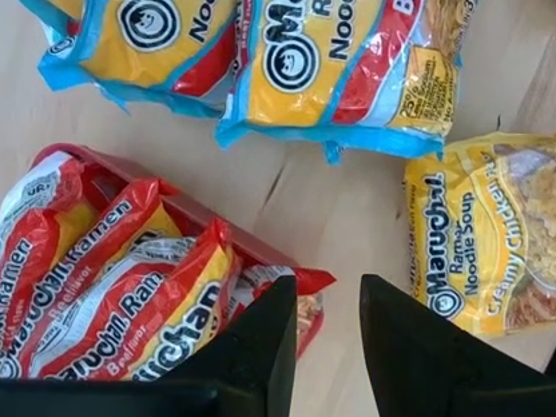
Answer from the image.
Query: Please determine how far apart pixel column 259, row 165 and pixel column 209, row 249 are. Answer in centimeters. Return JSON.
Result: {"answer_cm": 14}
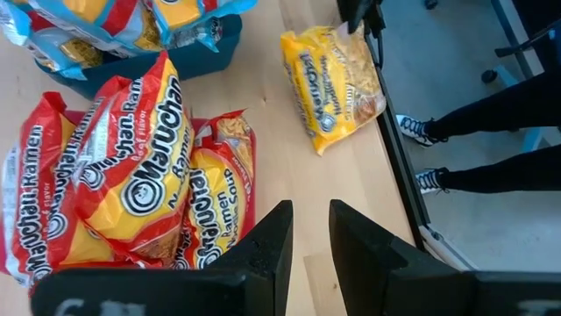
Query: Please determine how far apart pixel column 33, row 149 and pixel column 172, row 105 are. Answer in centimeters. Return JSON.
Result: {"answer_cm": 9}
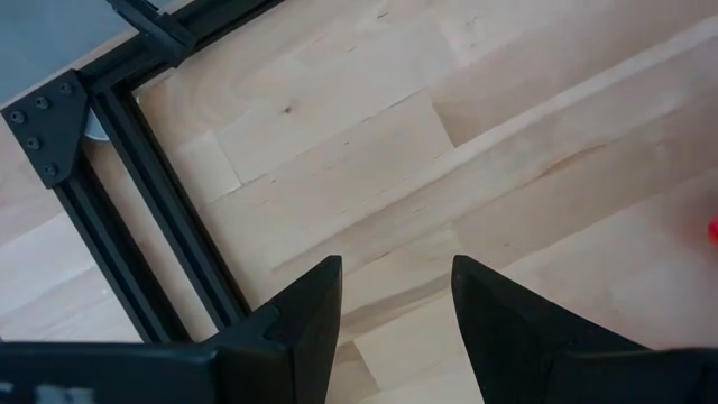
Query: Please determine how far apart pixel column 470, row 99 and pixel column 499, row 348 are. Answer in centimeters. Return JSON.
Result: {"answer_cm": 21}
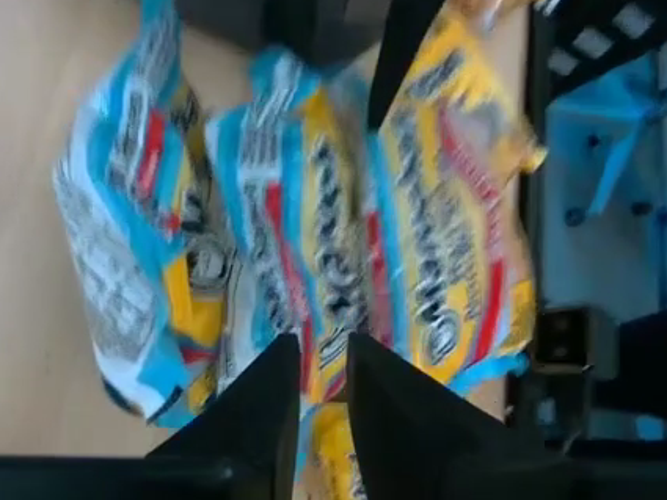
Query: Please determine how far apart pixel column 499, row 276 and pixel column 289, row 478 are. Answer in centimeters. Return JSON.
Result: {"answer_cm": 17}
